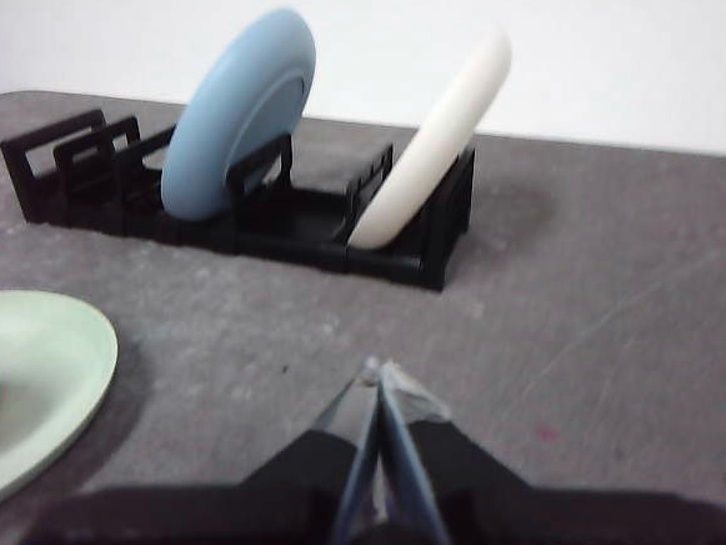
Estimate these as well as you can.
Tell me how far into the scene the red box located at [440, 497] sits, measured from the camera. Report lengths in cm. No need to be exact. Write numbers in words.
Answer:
Not in the image
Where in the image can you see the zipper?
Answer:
Zipper not found
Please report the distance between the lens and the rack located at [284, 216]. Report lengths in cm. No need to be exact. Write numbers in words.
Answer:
Fifty-four centimetres
